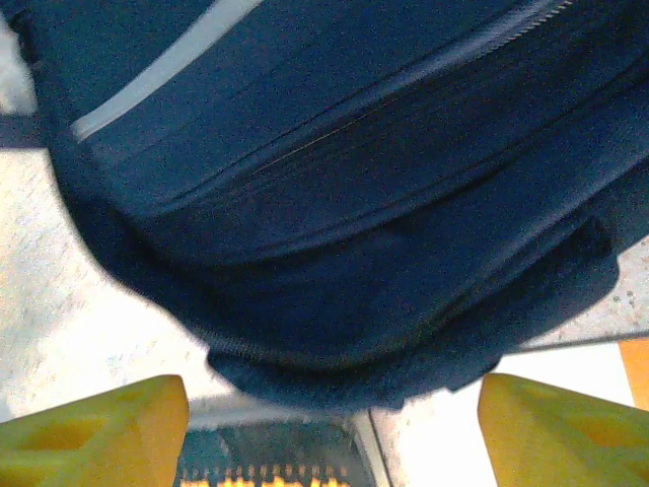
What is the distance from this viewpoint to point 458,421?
181 millimetres

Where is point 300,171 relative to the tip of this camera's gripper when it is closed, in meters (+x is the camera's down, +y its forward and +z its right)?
(-0.062, 0.049, -0.010)

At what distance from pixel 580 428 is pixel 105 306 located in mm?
278

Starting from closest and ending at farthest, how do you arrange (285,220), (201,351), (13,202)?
1. (285,220)
2. (201,351)
3. (13,202)

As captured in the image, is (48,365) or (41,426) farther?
(48,365)

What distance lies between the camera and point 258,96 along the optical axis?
13.9 centimetres

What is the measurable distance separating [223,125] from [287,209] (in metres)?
0.039

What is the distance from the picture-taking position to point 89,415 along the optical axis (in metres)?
0.071

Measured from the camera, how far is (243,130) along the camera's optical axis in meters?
0.143

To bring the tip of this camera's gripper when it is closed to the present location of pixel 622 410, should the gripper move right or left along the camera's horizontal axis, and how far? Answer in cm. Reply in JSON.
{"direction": "right", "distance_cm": 5.2}

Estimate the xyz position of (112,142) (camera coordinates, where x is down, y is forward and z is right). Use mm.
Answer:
(-45, 170, -93)

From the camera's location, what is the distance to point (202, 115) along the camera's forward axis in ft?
0.492

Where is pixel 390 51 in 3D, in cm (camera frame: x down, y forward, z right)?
(-5.9, 11.9, 2.0)

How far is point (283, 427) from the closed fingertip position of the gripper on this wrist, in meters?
0.125

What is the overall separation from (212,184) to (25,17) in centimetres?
14.2

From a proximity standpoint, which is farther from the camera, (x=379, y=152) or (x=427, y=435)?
(x=427, y=435)

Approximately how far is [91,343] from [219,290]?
0.168m

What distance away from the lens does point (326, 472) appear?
7.57 inches

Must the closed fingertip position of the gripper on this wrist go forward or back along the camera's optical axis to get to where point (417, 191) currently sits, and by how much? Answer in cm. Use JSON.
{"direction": "forward", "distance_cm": 4.1}

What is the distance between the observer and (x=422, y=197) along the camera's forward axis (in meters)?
0.134

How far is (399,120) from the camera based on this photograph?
12.7cm

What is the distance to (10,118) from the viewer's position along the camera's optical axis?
25.5 centimetres

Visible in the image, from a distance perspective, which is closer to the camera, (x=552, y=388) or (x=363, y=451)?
(x=552, y=388)

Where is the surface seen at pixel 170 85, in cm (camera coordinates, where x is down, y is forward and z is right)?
(-6.3, 15.3, -6.0)

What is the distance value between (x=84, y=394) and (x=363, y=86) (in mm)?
293

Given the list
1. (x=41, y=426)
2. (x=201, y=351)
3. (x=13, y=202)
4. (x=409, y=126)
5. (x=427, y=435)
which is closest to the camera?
(x=41, y=426)

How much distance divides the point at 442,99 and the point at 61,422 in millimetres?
125
